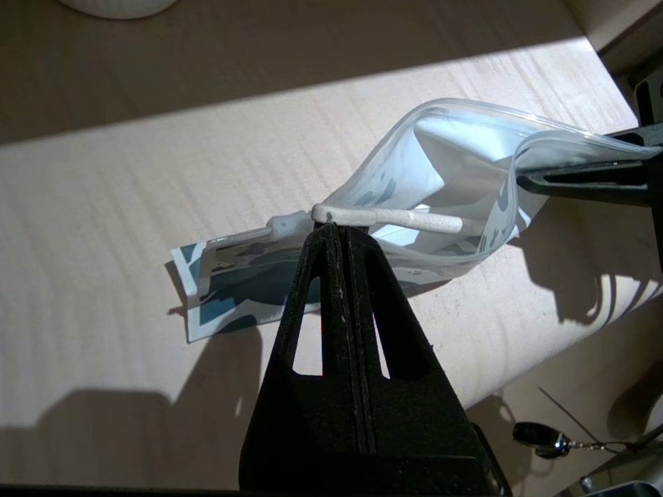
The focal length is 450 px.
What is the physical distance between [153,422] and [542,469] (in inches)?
43.61

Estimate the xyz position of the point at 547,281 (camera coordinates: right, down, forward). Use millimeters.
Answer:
(132, 20, 286)

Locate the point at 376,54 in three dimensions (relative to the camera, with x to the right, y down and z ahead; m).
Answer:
(0.028, -0.124, 0.291)

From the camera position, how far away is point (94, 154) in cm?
20.9

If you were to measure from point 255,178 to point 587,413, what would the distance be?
1219mm

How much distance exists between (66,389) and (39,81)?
14.8 cm

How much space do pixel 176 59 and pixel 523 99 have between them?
0.236m

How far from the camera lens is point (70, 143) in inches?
8.13

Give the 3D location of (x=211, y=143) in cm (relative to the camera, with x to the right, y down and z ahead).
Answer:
(-6.3, -5.5, 23.3)

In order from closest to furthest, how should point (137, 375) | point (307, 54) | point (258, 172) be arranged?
point (137, 375)
point (258, 172)
point (307, 54)

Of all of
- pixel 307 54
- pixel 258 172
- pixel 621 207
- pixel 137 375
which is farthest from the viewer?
pixel 621 207

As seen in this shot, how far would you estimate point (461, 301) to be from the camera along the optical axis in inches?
10.16

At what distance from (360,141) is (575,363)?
1.150 metres

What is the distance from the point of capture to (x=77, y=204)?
0.655 feet

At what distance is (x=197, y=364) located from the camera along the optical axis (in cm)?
19.8

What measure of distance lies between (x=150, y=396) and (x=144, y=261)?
0.061 meters

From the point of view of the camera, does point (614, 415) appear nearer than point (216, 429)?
No

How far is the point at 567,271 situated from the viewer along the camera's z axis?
294 millimetres

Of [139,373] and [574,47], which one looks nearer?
[139,373]

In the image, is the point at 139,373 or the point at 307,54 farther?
the point at 307,54

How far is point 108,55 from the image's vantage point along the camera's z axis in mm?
226

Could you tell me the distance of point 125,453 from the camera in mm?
178

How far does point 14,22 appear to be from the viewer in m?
0.213
